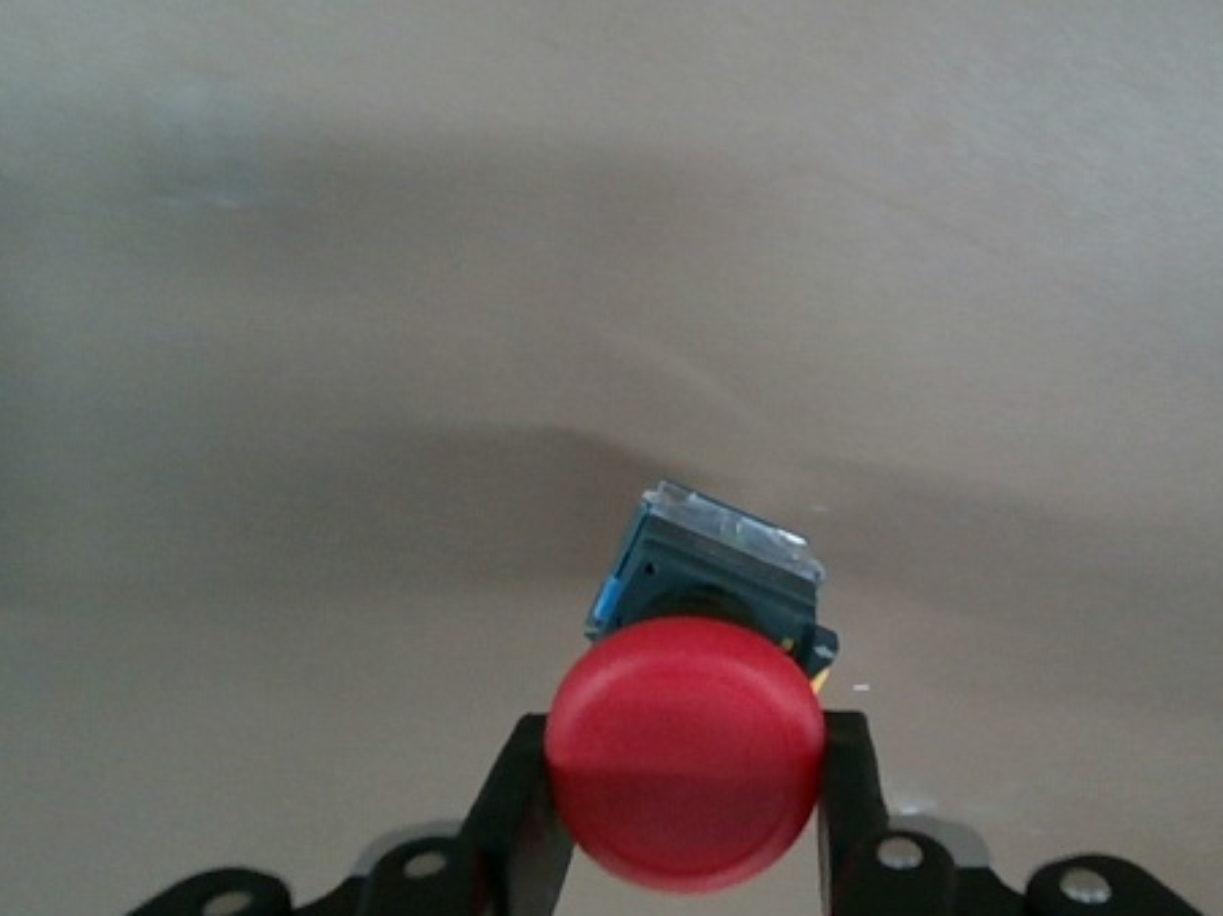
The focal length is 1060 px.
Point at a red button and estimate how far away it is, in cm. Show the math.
Location: (686, 729)
Endpoints: (547, 754), (822, 754)
Span in pixels = 822 − 547 = 275 px
True span ≈ 3.8 cm
Distance = focal length × true span / span in pixels = 1060 × 3.8 / 275 = 14.6 cm
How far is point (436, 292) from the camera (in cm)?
25.7
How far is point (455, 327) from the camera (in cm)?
25.9
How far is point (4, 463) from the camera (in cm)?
26.7
